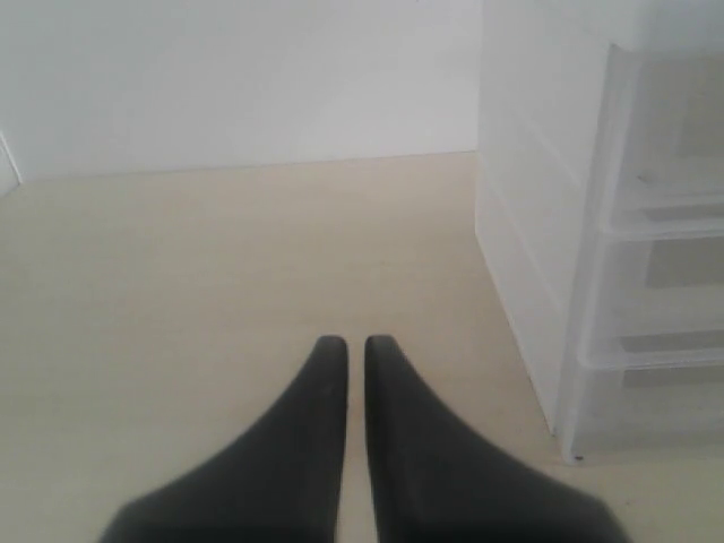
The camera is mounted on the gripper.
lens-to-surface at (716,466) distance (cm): 28.5
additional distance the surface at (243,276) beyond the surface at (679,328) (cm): 21.0
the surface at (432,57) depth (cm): 59.7
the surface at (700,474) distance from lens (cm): 28.2
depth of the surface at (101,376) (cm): 38.4
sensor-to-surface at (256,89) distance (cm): 62.1
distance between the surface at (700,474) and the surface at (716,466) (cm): 1.1
